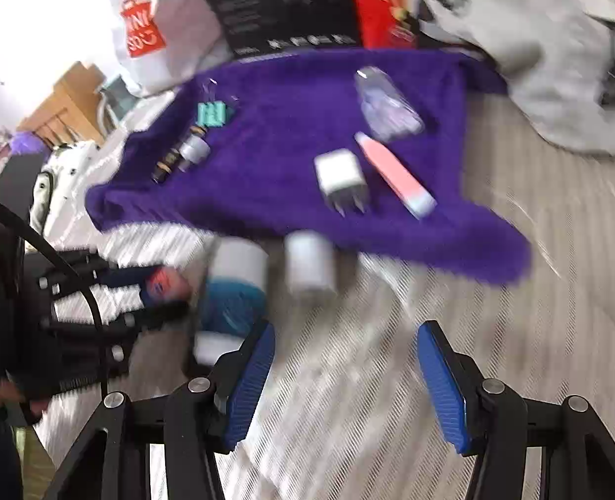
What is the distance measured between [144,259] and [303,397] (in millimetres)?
193

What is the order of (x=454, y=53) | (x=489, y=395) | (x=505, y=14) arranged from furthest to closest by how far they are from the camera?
(x=454, y=53)
(x=505, y=14)
(x=489, y=395)

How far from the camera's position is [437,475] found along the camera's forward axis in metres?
0.116

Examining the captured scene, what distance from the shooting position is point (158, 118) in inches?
12.43

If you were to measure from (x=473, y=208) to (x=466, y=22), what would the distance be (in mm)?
163

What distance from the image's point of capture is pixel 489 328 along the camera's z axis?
0.474 ft

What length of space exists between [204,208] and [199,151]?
0.101 m

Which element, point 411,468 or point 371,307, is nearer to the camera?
point 411,468

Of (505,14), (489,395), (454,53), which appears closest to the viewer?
(489,395)

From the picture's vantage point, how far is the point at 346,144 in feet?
0.779

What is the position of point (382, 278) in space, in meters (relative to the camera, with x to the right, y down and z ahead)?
(0.045, 0.018, 0.180)

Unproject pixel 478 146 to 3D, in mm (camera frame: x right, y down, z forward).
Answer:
(135, -84, 206)

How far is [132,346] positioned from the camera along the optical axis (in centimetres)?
16.1

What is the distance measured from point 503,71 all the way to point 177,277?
0.314 metres

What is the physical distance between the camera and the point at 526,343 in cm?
13.3

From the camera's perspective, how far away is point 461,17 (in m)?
0.164

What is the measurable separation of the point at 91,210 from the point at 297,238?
0.845 feet

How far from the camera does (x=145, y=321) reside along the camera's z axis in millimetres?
176

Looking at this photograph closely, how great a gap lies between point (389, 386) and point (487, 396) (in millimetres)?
92

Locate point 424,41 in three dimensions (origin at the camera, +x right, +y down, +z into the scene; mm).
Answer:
(123, -236, 265)

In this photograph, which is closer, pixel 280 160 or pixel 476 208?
pixel 476 208

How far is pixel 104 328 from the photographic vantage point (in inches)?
5.93

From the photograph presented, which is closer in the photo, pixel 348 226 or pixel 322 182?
pixel 348 226
